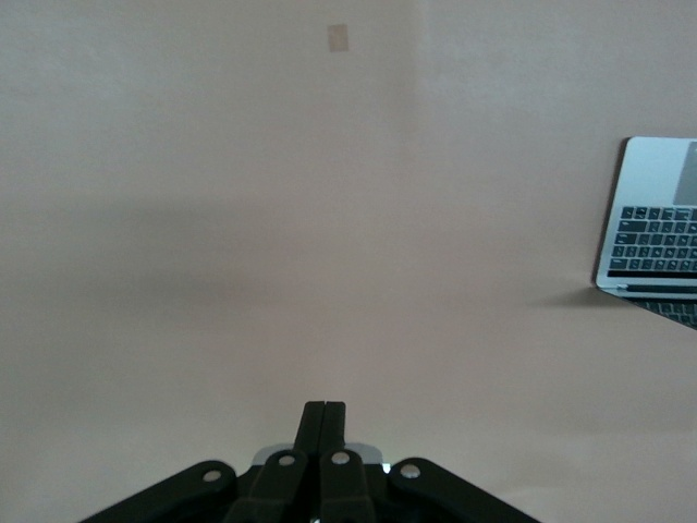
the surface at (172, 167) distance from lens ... 54 centimeters
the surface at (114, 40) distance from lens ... 49 centimeters
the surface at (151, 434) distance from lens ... 67 centimeters
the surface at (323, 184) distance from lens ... 55 centimeters
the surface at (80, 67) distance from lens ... 50 centimeters
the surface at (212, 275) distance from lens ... 59 centimeters
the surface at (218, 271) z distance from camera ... 59 centimeters
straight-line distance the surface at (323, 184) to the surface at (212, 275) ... 20 centimeters
